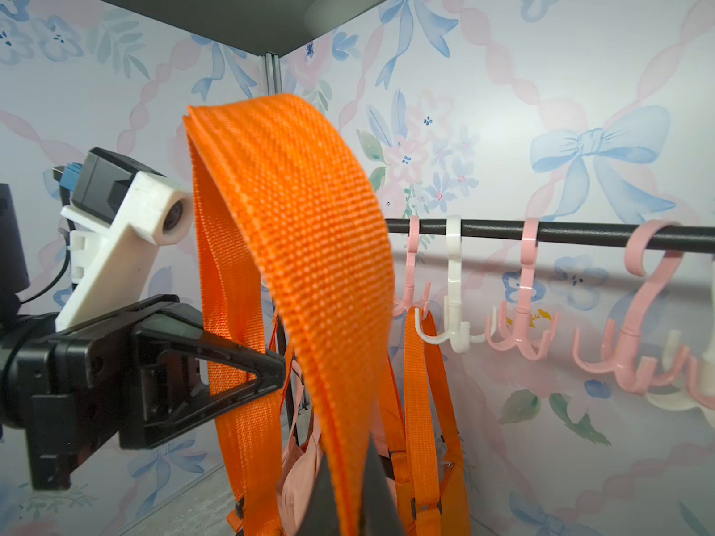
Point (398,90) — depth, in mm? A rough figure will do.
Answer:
The camera is 577 millimeters from point (398,90).
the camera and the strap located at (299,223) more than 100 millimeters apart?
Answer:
No
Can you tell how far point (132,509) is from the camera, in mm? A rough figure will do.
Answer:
The depth is 681 millimeters.
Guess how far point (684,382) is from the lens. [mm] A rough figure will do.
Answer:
Around 207 millimeters.
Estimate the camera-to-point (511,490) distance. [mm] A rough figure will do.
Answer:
Close to 555 millimeters.
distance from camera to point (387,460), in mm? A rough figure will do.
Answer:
It's about 425 millimeters away.
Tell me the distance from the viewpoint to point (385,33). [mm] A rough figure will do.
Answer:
Roughly 574 millimeters.
